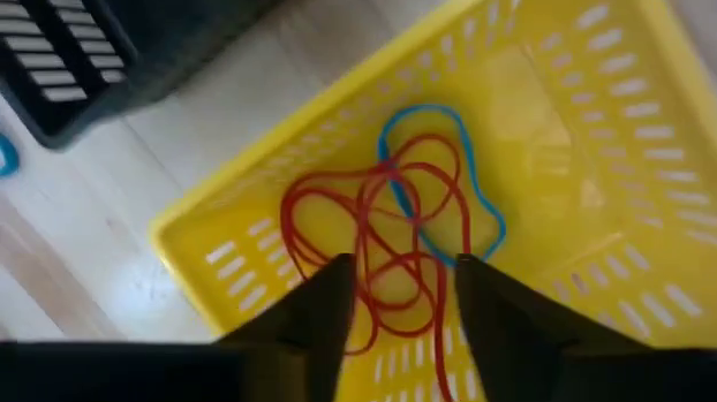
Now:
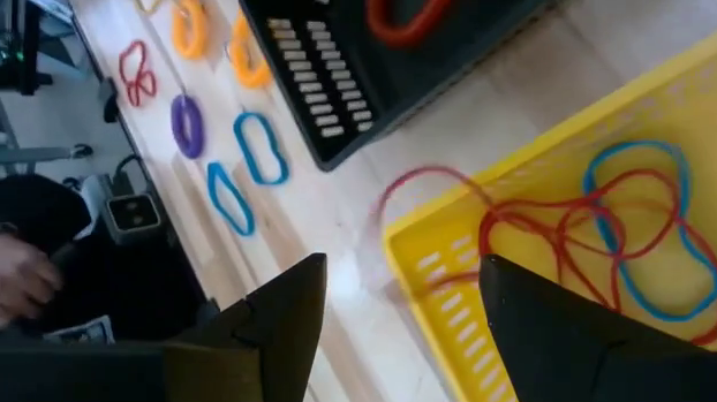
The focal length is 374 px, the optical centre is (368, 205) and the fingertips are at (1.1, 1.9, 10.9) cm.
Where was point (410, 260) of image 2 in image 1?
[195, 256]
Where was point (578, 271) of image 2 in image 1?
[378, 238]
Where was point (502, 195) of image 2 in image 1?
[297, 168]
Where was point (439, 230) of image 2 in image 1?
[229, 216]
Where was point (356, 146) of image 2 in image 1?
[104, 112]
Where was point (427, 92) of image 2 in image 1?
[192, 32]
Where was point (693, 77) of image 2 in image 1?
[462, 33]
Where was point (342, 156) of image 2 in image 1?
[80, 125]
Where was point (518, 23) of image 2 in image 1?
out of view
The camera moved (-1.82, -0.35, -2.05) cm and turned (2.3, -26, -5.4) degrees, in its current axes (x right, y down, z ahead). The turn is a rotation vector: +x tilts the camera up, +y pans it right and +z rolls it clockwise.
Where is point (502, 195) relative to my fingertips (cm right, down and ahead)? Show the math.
Same point in image 1: (297, 168)
Lens distortion: small
With the camera's turn undone = (297, 168) rotated by (-2.3, 26, 5.4) degrees = (473, 184)
Parallax in x = 473 - 502 = -29 px
Pixels from centre = 473 - 368 = 105 px
Depth = (focal length · move right - pixels from centre · move ahead) / parallax = (374 · (-1.82) - 105 · (-2.05)) / (-29) = (-680.68 - (-215.25)) / (-29) = -465.43 / (-29) = 16.0 cm
Right of the camera = (x - centre x) · depth / focal length = (502 - 368) · 16.0 / 374 = 5.7 cm
Down from the camera = (y - centre y) · depth / focal length = (195 - 205) · 16.0 / 374 = -0.4 cm
Offset = (right, down, depth) - fingertips = (5.7, -0.4, 16.0) - (1.1, 1.9, 10.9) = (4.6, -2.3, 5.1) cm
Between the fingers? no
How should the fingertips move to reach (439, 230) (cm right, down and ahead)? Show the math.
Same point in image 1: (229, 216)
Lens distortion: small
With the camera's turn undone = (229, 216) rotated by (-2.3, 26, 5.4) degrees = (403, 226)
Parallax in x = 403 - 439 = -36 px
Pixels from centre = 403 - 368 = 35 px
Depth = (focal length · move right - pixels from centre · move ahead) / parallax = (374 · (-1.82) - 35 · (-2.05)) / (-36) = (-680.68 - (-71.75)) / (-36) = -608.93 / (-36) = 16.9 cm
Right of the camera = (x - centre x) · depth / focal length = (439 - 368) · 16.9 / 374 = 3.2 cm
Down from the camera = (y - centre y) · depth / focal length = (230 - 205) · 16.9 / 374 = 1.1 cm
Offset = (right, down, depth) - fingertips = (3.2, 1.1, 16.9) - (1.1, 1.9, 10.9) = (2.1, -0.8, 6.0) cm
Between the fingers? no
